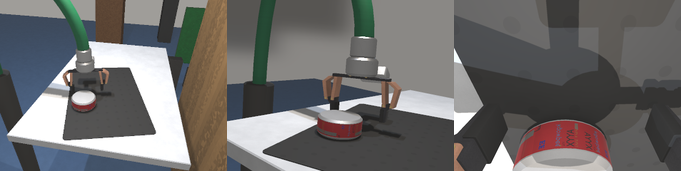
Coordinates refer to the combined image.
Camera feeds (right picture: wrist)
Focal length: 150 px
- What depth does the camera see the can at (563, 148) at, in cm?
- Maybe 10.6 cm.
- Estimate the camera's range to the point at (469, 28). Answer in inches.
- Estimated at 3.5 in.
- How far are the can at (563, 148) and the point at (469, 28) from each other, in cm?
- I'd say 9.3 cm.
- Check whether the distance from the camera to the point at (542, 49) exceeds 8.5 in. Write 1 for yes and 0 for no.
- 0
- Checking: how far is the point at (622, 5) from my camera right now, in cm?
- Maybe 8.0 cm.
